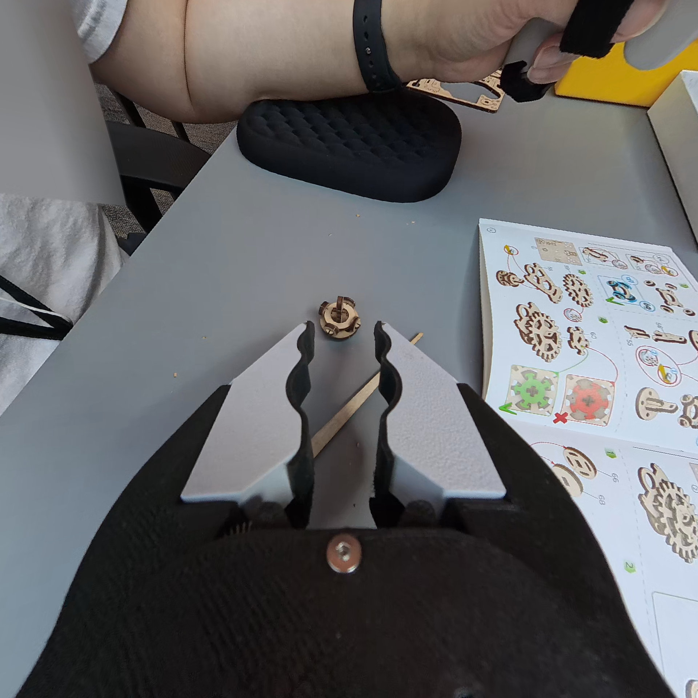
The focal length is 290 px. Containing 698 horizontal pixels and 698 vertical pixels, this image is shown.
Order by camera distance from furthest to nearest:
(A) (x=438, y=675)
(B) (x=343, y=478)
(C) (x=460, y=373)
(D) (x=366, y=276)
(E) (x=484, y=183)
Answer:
(E) (x=484, y=183), (D) (x=366, y=276), (C) (x=460, y=373), (B) (x=343, y=478), (A) (x=438, y=675)

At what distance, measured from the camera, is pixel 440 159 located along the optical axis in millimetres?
227

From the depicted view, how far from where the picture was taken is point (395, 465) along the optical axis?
70 millimetres

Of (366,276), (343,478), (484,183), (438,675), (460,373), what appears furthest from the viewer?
(484,183)

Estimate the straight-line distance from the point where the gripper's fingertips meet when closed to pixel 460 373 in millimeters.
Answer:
76

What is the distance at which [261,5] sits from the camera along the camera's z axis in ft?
0.695

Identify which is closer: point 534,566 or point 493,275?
point 534,566

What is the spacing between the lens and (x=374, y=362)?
0.174 metres

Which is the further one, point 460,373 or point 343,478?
point 460,373

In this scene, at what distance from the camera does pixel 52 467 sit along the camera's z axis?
5.74 inches

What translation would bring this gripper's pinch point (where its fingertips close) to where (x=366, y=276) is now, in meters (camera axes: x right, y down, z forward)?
(0.014, -0.037, 0.047)

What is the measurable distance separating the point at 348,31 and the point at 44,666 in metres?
0.310

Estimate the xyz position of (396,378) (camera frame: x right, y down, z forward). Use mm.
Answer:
(16, 10, 97)

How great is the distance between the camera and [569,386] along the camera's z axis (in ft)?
0.516

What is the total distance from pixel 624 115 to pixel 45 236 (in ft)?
1.633

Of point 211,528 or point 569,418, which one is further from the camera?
point 569,418

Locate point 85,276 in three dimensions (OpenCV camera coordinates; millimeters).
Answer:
(-175, -48, 195)

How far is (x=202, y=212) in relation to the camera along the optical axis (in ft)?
0.724

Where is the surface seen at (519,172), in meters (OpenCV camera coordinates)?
(0.145, -0.150, 0.249)

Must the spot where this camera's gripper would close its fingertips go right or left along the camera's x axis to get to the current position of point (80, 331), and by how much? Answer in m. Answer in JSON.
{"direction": "left", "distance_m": 0.161}

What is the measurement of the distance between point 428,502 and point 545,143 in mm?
340

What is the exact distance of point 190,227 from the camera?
8.43 inches

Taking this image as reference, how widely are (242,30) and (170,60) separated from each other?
7.3 cm

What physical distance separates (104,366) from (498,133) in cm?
36.3

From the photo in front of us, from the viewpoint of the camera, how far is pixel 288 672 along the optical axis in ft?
0.126

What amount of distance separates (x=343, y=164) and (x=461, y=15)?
10.0 cm

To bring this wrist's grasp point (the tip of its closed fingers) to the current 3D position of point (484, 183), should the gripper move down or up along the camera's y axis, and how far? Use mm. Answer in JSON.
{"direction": "up", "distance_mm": 123}
